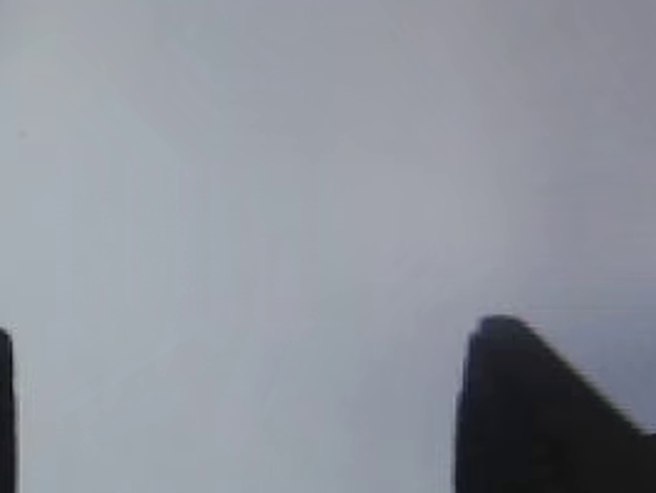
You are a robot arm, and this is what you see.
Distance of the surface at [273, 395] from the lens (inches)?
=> 11.7 inches.
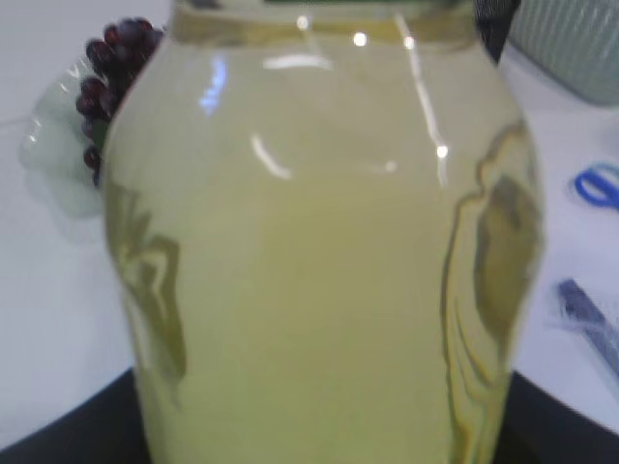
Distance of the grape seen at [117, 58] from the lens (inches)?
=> 14.9 inches.
